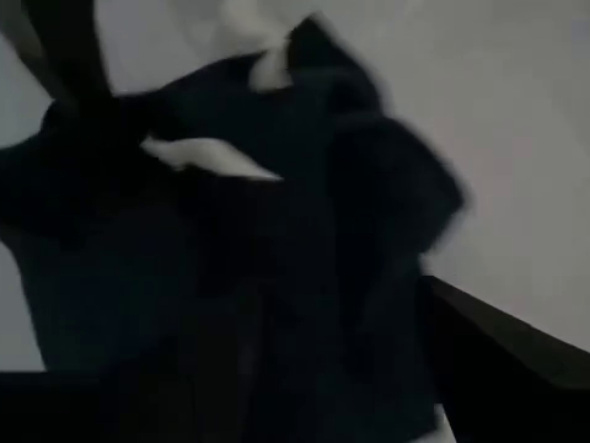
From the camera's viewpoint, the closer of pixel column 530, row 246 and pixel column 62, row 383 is pixel column 62, row 383.
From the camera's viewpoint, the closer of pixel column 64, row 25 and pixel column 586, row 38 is pixel column 64, row 25.
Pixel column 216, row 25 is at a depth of 7.8 in.
